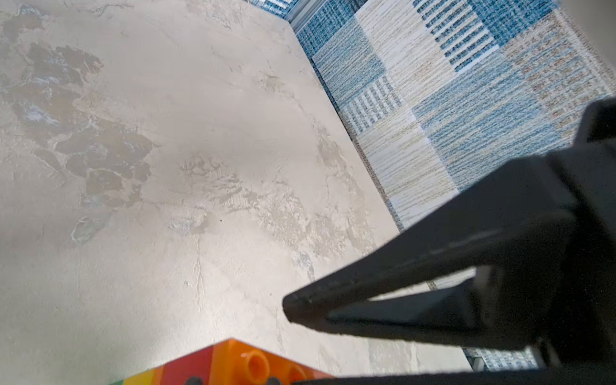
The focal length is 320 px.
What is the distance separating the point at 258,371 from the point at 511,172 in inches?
3.32

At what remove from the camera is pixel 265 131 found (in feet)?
1.36

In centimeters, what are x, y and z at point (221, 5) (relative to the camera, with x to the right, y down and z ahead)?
(-13.2, -26.1, 47.9)

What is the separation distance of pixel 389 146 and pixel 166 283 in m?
0.53

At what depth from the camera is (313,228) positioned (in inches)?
15.67

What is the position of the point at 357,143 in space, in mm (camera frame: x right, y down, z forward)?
(90, -90, 690)

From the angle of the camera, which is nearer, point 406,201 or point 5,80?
point 5,80

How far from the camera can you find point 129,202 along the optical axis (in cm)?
22.1

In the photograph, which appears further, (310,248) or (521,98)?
(521,98)

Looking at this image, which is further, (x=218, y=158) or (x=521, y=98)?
(x=521, y=98)

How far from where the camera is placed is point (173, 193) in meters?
0.26

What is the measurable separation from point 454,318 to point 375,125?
1.909 feet

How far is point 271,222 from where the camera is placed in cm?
34.2

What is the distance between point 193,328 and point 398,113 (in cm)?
54.5

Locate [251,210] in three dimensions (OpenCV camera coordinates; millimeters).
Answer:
(-60, 18, 325)

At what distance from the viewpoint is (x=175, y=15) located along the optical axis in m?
0.38

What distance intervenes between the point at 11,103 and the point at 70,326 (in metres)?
0.15

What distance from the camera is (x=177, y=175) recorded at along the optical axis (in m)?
0.27

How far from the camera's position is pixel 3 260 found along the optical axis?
0.470 ft

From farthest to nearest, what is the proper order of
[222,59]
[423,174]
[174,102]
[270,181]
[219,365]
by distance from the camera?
1. [423,174]
2. [222,59]
3. [270,181]
4. [174,102]
5. [219,365]

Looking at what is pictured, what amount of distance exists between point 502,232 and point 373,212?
1.523 feet

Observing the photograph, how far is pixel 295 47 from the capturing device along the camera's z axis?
0.62 metres

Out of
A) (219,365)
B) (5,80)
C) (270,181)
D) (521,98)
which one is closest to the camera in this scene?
(219,365)
